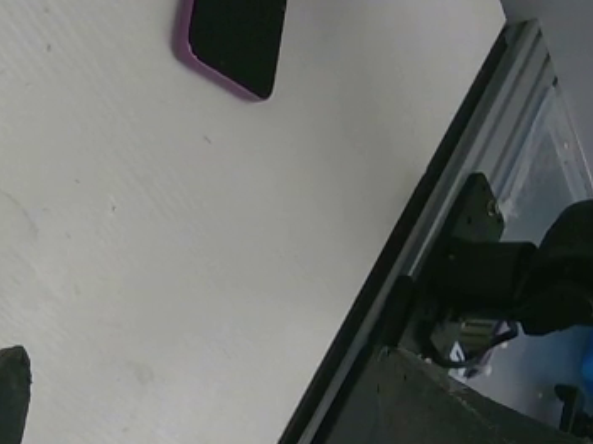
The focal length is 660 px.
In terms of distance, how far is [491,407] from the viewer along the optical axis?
0.108m

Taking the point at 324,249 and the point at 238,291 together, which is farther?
the point at 324,249

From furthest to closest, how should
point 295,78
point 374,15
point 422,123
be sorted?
1. point 422,123
2. point 374,15
3. point 295,78

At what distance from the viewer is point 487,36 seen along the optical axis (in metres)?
0.631

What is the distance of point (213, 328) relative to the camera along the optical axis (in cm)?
36.4

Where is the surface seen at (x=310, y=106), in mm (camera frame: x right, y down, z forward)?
(8, -73, 437)

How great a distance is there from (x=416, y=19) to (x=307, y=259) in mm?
227

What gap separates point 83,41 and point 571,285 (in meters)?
0.339

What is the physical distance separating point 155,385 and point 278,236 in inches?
4.92

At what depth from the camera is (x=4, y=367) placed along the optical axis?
0.125m

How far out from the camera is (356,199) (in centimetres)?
47.2

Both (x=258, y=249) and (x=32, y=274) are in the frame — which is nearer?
(x=32, y=274)

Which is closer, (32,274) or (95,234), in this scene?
(32,274)

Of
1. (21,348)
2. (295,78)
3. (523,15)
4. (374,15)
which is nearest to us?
(21,348)

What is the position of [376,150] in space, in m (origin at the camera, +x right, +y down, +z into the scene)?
(0.056, -0.050, 0.493)

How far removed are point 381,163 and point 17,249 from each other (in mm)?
290

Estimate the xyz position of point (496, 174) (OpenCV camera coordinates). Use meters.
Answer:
(0.179, -0.042, 0.635)

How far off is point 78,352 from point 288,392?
6.20 inches

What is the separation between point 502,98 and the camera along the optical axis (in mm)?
654

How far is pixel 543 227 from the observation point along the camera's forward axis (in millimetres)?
717

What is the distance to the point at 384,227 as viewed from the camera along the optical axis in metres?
0.499

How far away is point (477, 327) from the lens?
0.580m

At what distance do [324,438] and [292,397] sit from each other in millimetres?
46
